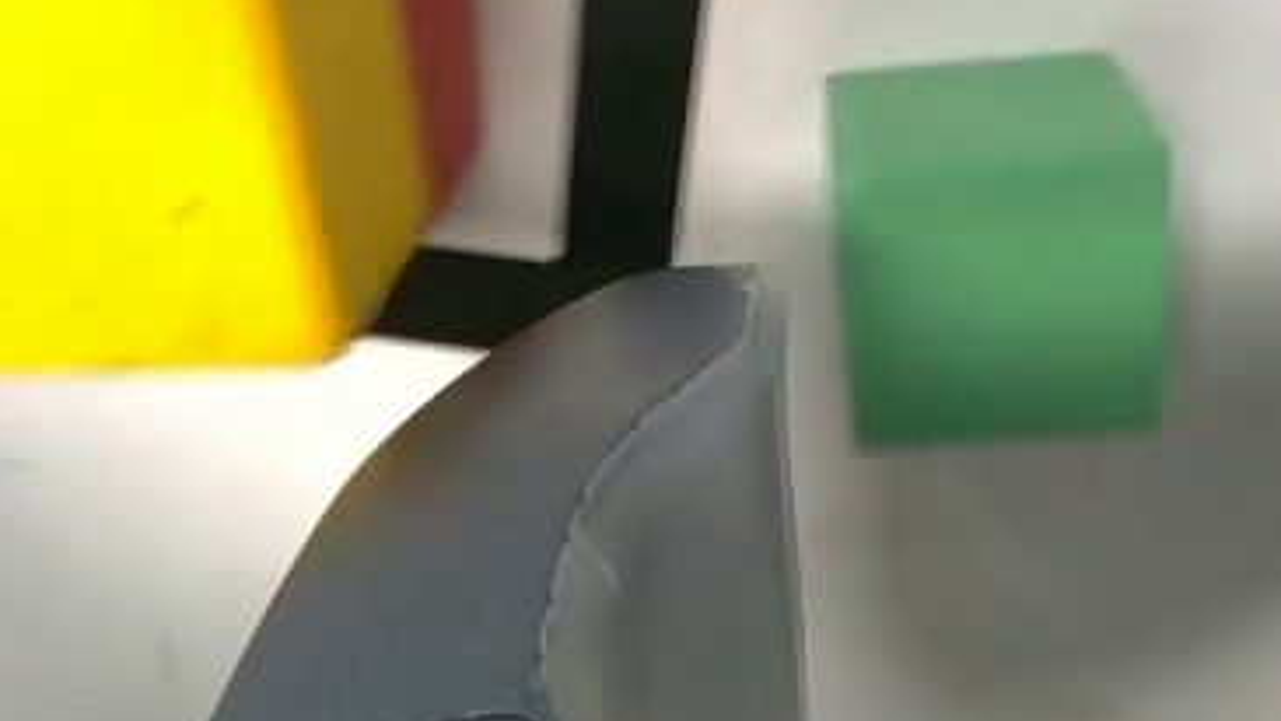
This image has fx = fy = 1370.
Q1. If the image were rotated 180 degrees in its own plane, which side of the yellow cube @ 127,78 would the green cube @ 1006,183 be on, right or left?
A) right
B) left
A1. B) left

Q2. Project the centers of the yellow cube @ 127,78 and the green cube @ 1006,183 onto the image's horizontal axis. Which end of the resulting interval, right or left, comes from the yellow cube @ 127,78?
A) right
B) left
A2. B) left

